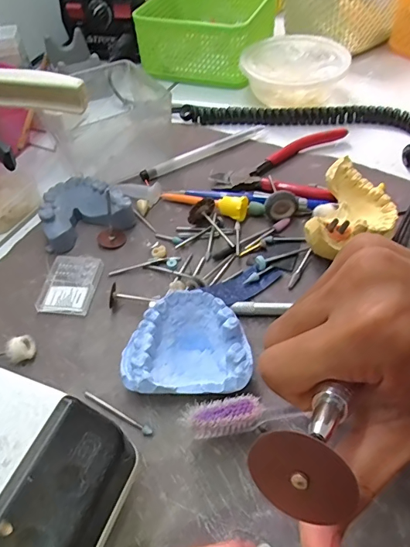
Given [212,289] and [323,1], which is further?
[323,1]

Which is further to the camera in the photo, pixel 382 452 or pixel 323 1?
pixel 323 1

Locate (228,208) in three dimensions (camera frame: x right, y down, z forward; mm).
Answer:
(18, -49, 326)

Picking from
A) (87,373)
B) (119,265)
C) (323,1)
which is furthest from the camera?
(323,1)

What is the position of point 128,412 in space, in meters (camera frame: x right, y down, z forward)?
(-0.042, 0.076, 0.237)

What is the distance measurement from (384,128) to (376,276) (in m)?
0.306

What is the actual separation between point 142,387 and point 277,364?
0.090 metres

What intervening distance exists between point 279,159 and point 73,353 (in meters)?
0.232

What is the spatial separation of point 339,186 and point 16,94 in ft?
0.867

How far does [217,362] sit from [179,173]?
200mm

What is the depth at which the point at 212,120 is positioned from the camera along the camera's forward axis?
427 millimetres

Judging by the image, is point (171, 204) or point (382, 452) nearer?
point (382, 452)

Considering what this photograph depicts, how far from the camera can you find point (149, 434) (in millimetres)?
229

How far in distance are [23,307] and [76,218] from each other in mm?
82

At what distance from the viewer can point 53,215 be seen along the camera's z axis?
0.319m

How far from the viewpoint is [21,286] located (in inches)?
11.92

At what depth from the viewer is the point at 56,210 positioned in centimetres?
32.7

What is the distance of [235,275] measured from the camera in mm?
298

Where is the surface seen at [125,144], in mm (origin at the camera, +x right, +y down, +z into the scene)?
(-72, -116, 393)

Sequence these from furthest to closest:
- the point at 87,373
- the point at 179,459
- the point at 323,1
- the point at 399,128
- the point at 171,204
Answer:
the point at 323,1
the point at 399,128
the point at 171,204
the point at 87,373
the point at 179,459

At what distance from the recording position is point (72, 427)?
170 millimetres

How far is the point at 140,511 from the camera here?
0.679 feet

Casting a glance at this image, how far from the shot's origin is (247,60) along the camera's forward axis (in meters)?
0.422
